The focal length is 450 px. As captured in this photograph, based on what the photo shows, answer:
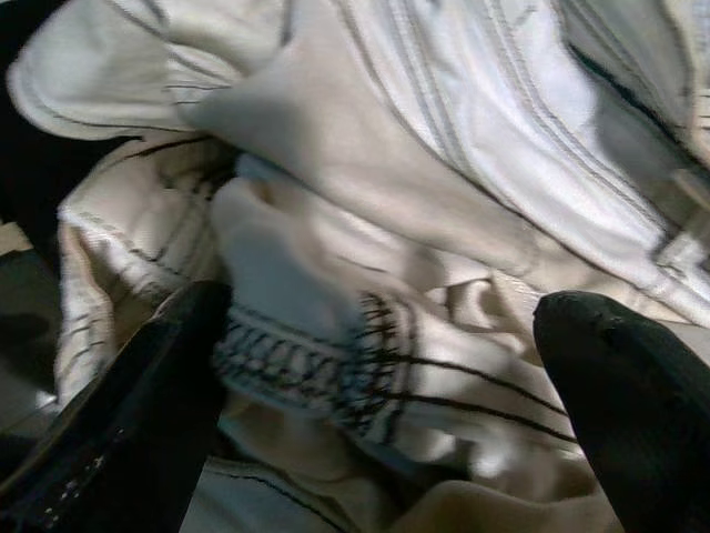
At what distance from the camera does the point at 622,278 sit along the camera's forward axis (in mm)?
140

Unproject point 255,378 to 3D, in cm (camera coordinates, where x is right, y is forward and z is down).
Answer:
(-1.7, 7.5, 1.9)

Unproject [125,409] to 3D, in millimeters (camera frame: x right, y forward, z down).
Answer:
(-33, 63, 21)

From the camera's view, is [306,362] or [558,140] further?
[558,140]

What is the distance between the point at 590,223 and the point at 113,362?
13.1 centimetres

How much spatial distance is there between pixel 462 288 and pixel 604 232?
1.88 inches

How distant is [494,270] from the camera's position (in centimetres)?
13.7

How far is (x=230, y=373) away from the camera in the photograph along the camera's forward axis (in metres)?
0.076

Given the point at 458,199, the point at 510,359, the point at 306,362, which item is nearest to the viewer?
the point at 306,362

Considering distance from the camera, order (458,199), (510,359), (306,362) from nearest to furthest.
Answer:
(306,362) < (510,359) < (458,199)

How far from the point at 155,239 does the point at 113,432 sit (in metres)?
0.063

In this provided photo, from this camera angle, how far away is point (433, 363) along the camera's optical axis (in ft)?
0.280

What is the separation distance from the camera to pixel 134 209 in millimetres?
115

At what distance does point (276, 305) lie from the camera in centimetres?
7.7

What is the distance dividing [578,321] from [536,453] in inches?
1.25

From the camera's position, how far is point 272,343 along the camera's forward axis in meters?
0.076

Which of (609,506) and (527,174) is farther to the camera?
(527,174)

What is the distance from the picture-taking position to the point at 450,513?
80 millimetres

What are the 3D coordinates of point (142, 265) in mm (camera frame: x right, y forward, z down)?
(-54, 111, 1)

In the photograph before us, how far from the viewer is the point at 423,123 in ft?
0.403

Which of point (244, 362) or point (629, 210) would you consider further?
point (629, 210)

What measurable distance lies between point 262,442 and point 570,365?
6.5cm

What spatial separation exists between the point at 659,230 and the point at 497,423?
9.3 cm
